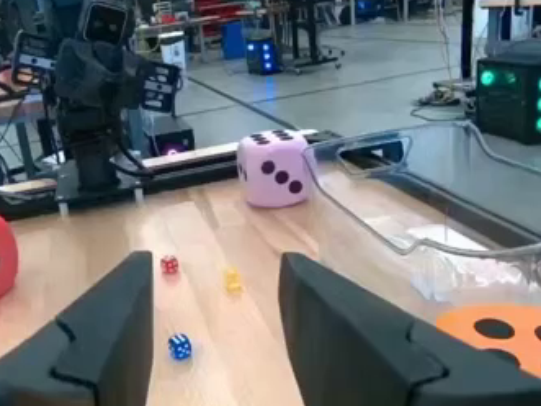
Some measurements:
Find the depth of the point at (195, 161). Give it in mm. around 809 millimeters
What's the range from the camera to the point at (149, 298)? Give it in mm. around 90 millimeters
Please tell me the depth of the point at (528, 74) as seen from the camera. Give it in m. around 3.333 meters
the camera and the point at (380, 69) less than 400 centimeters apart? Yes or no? no
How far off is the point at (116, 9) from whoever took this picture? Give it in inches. around 23.7 inches
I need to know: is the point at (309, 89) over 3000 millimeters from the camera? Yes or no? yes
